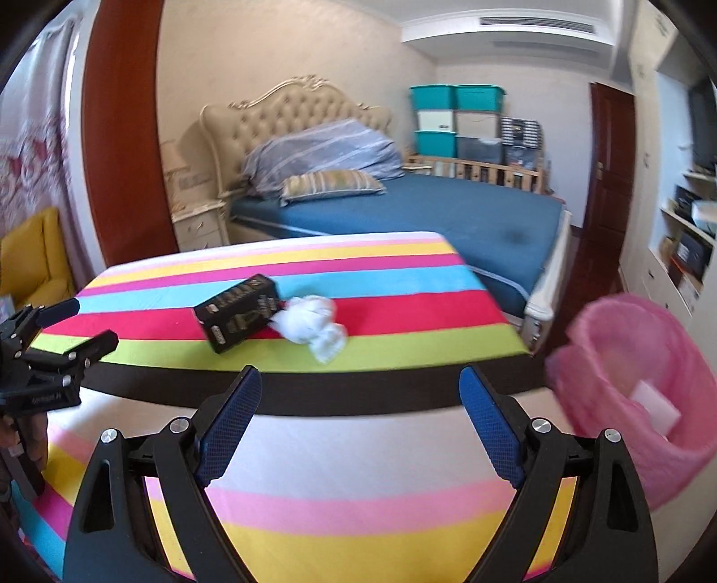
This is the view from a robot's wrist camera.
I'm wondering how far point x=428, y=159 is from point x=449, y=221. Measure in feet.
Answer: I'd say 8.8 ft.
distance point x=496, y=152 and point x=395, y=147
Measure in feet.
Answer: Approximately 4.5 ft.
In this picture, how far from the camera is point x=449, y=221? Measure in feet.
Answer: Its depth is about 3.2 ft.
